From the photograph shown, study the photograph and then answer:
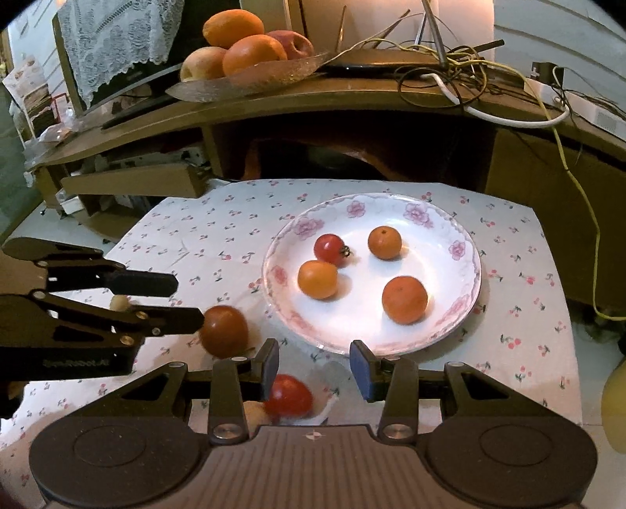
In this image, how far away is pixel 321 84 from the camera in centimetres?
32.7

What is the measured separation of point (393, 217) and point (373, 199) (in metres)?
0.03

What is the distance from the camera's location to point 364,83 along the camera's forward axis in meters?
0.31

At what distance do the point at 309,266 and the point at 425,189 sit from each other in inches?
7.57

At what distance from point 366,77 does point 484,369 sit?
1.268ft

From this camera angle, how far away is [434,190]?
319 mm

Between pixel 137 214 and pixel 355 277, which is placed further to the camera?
pixel 137 214

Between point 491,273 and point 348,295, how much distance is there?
138mm

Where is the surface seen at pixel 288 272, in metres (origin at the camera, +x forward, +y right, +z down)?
(0.255, -0.024, -0.003)

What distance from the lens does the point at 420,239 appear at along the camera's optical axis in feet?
0.86

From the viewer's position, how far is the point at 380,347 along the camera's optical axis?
0.625 ft

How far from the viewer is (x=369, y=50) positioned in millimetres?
408

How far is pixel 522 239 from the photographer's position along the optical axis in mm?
255

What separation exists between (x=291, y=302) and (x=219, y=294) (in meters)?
0.09

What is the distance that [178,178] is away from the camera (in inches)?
15.92

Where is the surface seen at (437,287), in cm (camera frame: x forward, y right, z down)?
(22.6, 10.2, 1.0)

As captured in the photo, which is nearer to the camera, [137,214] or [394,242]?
[394,242]

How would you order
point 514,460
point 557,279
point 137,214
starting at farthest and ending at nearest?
point 137,214
point 557,279
point 514,460

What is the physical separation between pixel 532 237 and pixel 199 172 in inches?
18.95

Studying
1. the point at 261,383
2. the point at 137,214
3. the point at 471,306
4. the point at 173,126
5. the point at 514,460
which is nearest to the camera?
the point at 514,460

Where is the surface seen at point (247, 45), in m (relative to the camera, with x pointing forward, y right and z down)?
(0.263, -0.082, -0.279)

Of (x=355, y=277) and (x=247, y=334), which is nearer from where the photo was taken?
(x=247, y=334)

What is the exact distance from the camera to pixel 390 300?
0.20m
